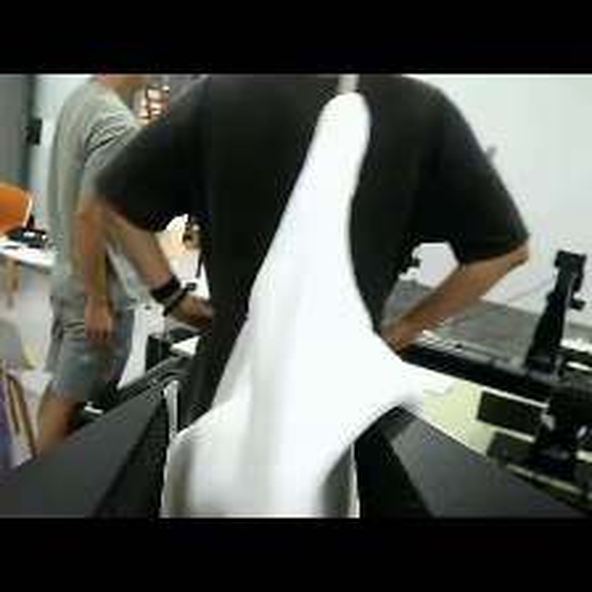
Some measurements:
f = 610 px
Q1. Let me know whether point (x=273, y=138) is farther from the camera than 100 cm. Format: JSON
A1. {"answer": false}

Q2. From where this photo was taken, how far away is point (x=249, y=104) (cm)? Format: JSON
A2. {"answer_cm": 82.7}

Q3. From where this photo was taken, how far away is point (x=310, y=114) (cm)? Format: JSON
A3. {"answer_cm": 82.1}

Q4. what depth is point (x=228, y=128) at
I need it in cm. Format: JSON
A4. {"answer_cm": 83.3}

